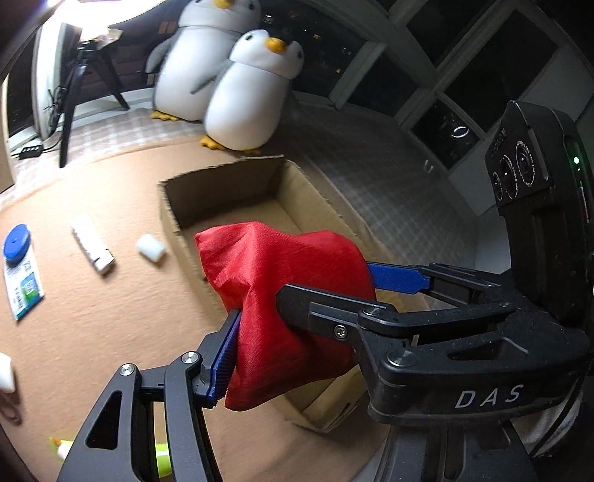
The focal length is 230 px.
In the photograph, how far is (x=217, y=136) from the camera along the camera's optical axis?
29.0 centimetres

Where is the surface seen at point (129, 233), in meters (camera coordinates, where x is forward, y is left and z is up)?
(0.203, 0.186, 0.020)

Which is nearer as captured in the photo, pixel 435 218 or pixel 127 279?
pixel 127 279

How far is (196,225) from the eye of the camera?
240 millimetres

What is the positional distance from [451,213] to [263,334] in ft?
2.82

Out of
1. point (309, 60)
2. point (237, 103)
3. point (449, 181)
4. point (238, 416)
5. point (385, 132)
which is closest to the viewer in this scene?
point (238, 416)

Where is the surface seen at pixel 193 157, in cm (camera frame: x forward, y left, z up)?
(30.0, 15.7, 14.2)

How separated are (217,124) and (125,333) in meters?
0.28

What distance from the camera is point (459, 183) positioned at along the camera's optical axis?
98.1 centimetres

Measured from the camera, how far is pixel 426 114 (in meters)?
0.98

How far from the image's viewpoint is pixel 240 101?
24.9cm

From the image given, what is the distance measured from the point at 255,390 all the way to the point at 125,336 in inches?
6.22

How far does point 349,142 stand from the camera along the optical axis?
0.56 m

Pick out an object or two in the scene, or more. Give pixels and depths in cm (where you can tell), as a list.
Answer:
- cardboard box (222,182): 22.9 cm
- blue disc (16,243)
- white tube (91,248)
- red cloth bag (263,278): 9.4 cm
- printed pack (22,285)
- small white roll (150,248): 20.1 cm

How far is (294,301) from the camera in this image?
8.8 cm

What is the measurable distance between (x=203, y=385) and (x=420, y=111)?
1432mm

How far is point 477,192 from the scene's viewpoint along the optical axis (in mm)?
910
